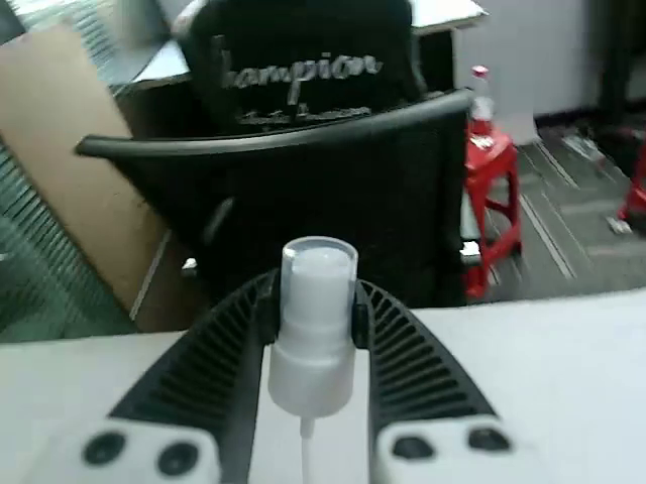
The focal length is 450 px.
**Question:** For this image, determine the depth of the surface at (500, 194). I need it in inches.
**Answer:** Somewhere near 75.1 inches.

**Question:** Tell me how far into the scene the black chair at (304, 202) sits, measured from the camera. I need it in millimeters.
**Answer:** It's roughly 633 millimeters from the lens.

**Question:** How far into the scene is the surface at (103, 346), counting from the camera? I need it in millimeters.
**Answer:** Its depth is about 598 millimeters.

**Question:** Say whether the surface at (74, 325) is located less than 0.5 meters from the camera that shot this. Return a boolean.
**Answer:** false

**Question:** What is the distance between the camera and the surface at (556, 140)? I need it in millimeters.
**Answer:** Maybe 2319 millimeters.

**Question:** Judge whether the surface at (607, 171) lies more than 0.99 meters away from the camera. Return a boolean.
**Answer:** true

